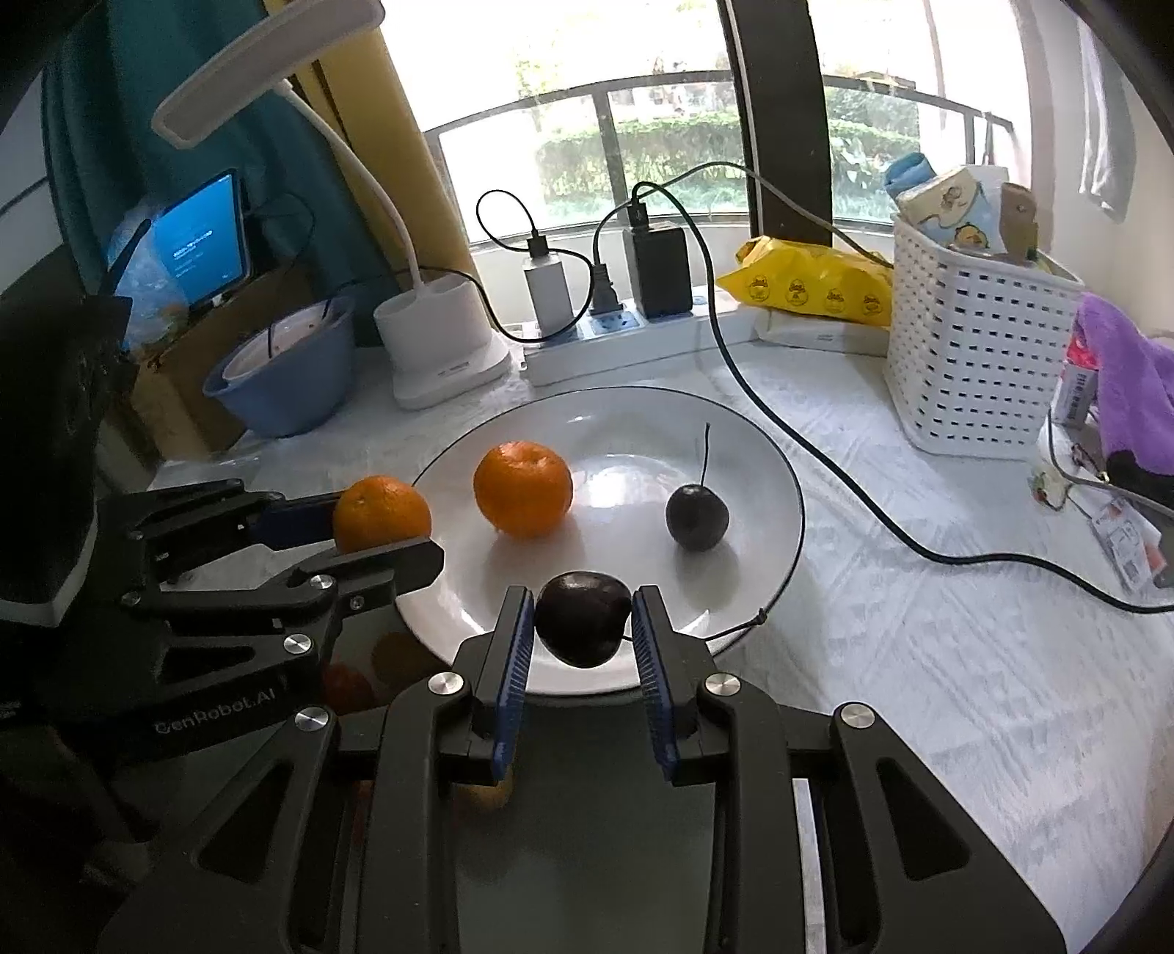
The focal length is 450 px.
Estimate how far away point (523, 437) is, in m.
0.245
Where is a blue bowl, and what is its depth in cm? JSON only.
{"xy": [293, 373], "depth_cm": 29.7}
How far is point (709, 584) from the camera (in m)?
0.167
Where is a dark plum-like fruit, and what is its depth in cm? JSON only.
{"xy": [584, 618], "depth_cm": 11.4}
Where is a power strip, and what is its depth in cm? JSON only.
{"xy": [617, 340], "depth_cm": 30.9}
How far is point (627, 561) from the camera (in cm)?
18.6
